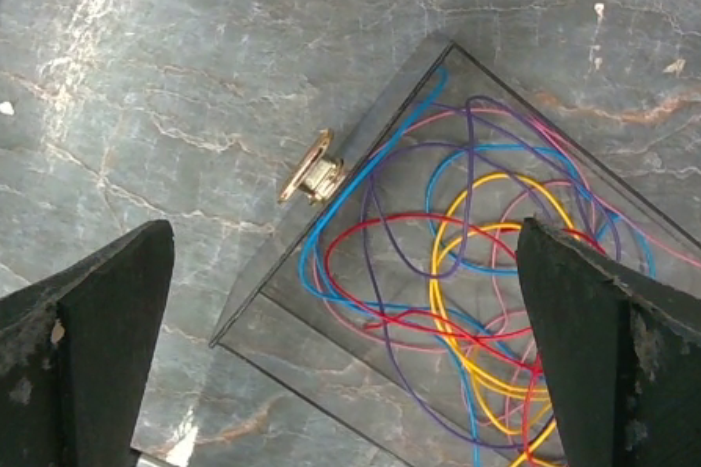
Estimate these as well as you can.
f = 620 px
Q1. Is the brass latch at x=311, y=168 positioned less than 90 millimetres from the arm's fingertips?
A1. Nope

